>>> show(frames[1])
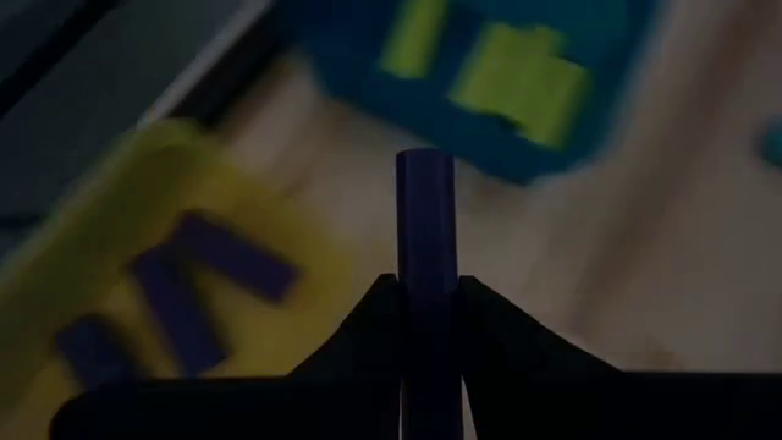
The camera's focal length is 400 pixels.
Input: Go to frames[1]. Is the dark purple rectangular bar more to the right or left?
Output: Left.
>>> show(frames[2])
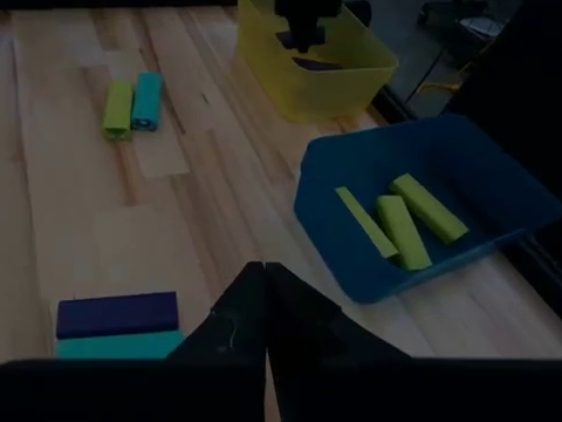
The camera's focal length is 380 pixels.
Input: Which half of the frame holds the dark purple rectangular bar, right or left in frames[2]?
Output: Left.
